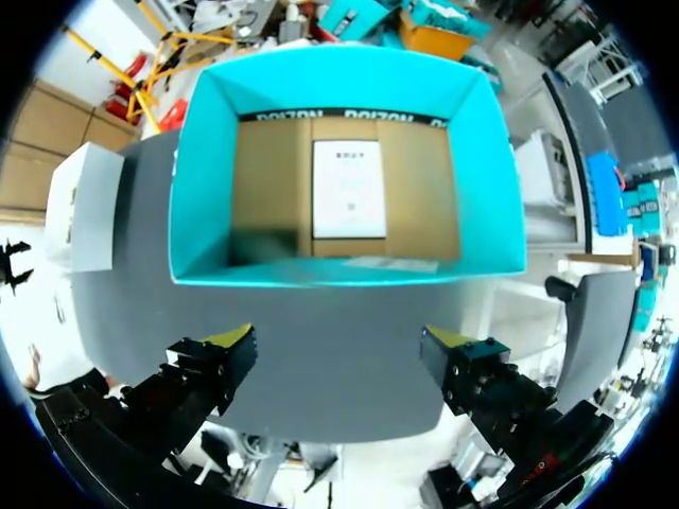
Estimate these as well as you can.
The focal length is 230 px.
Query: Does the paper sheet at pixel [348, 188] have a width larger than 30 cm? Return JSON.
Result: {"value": false}
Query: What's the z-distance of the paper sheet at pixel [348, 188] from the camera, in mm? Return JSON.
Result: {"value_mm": 347}
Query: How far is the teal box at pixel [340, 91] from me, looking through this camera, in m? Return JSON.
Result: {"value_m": 0.280}
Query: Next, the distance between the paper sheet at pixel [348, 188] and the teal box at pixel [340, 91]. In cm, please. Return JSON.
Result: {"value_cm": 15.8}
